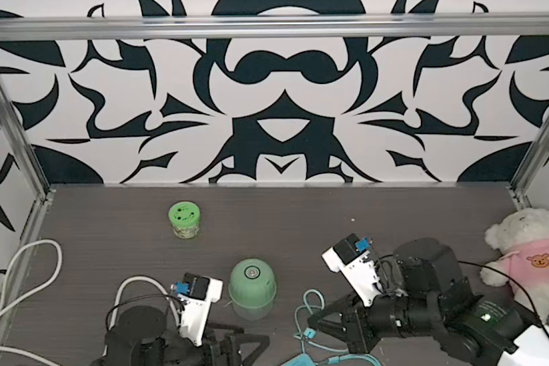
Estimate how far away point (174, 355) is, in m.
0.65
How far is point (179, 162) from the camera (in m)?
1.22
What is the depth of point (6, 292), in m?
1.08
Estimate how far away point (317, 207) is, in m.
1.25
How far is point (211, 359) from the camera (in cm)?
64.8
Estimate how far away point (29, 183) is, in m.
1.22
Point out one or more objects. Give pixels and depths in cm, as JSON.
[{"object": "green cordless meat grinder", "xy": [253, 287], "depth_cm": 92.4}, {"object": "small green lid jar", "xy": [183, 215], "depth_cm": 109.8}]
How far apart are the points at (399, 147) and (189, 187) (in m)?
0.51
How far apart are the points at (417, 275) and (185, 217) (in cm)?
62.5
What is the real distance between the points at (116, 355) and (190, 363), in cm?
11.4
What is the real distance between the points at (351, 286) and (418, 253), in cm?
11.2
